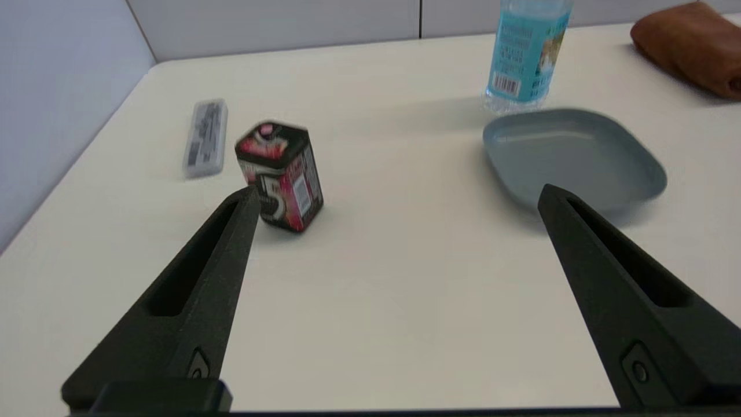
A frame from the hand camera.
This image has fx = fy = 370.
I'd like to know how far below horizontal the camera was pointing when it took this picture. roughly 46 deg
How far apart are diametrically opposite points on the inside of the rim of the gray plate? roughly 13.6cm
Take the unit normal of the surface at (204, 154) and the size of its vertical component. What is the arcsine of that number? roughly 90 deg
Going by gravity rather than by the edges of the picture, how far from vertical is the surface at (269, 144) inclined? roughly 89 deg
